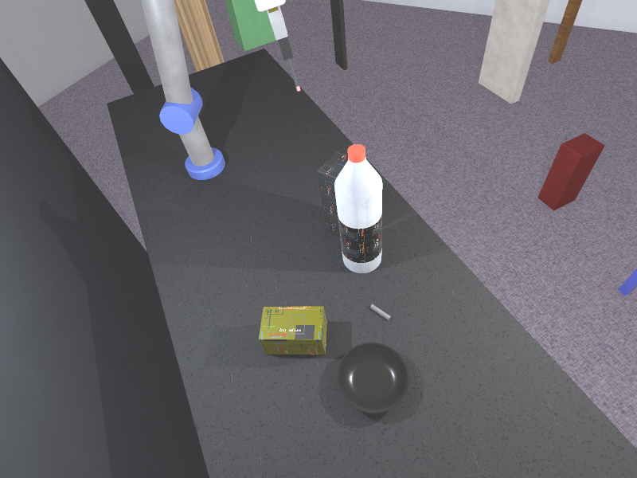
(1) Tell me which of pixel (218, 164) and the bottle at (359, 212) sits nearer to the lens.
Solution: The bottle at (359, 212)
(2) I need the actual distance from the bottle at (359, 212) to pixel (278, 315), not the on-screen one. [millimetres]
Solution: 250 millimetres
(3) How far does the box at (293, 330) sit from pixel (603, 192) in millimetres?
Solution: 2131 millimetres
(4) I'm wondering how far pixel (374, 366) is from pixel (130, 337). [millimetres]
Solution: 865 millimetres
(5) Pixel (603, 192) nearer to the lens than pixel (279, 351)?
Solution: No
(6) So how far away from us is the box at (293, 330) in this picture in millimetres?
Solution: 751 millimetres
